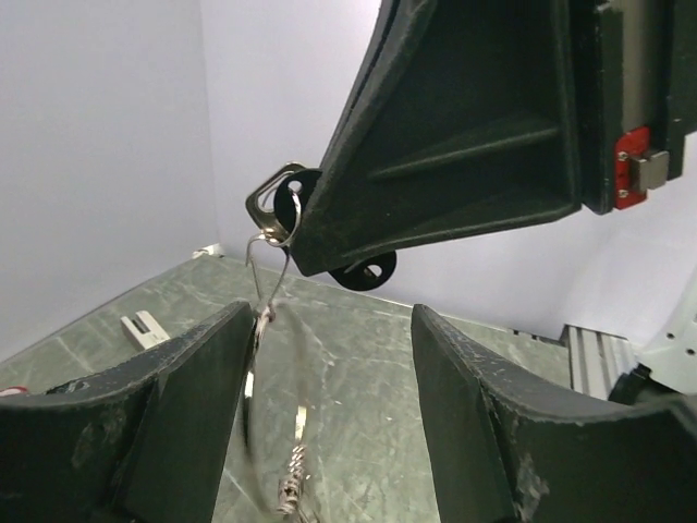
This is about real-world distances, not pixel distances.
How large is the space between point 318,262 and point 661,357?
0.383 m

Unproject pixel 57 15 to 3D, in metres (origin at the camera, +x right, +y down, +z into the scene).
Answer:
(-0.372, -0.319, 0.542)

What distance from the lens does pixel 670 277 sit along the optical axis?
2.046 feet

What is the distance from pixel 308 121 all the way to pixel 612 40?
70.7 cm

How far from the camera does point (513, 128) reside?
0.103 meters

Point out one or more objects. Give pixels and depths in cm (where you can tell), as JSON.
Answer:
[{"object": "keys", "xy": [365, 271], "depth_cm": 14.2}, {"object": "keyring", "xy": [269, 278]}]

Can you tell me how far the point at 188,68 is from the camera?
752 mm

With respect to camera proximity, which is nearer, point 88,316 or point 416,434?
point 416,434

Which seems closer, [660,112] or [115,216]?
[660,112]

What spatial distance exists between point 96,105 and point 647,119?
712 mm

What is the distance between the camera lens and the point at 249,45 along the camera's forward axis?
0.733 meters

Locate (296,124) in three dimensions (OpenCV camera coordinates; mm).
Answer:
(-90, -249, 760)

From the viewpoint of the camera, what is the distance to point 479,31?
9.6 centimetres

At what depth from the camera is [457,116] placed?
4.21 inches

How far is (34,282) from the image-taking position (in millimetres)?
606

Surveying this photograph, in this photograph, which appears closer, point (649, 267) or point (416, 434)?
point (416, 434)

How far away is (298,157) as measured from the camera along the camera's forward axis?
2.574ft
